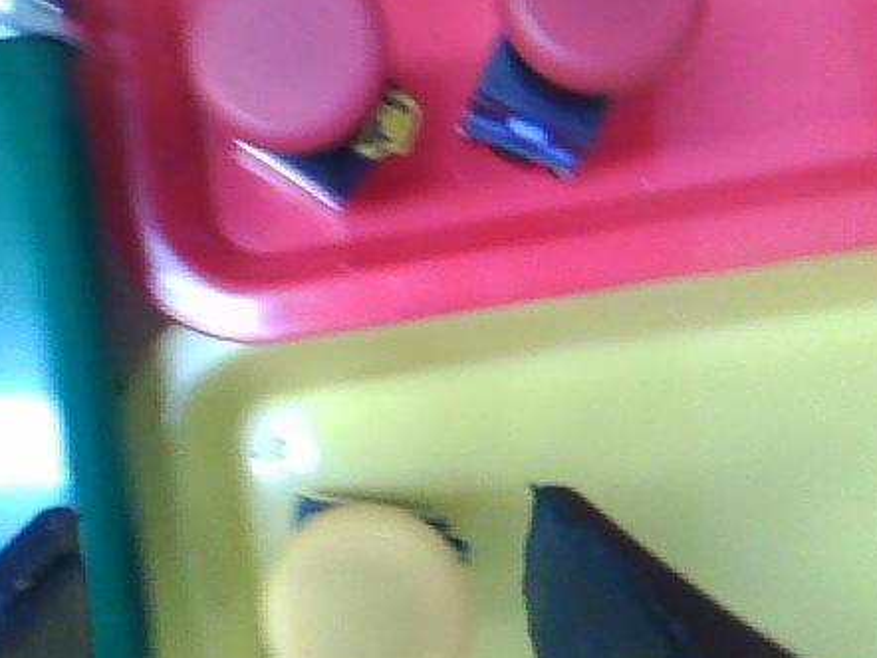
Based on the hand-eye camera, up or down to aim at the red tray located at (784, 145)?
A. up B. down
A.
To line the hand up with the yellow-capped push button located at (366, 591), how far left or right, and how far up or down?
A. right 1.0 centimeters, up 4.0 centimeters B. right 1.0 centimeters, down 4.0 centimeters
B.
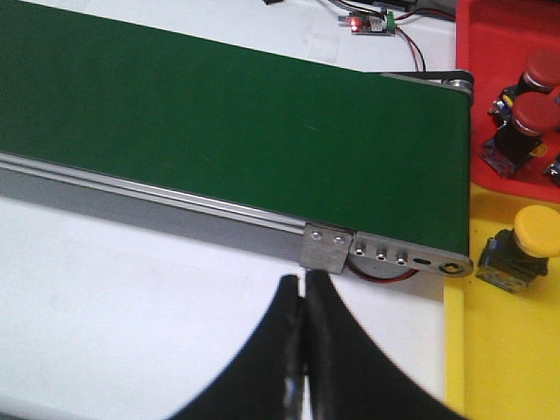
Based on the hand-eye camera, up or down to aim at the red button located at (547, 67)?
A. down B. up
B.
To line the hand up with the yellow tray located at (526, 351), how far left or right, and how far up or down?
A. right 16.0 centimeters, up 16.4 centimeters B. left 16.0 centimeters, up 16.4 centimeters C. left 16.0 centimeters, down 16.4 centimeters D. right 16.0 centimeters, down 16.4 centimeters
D.
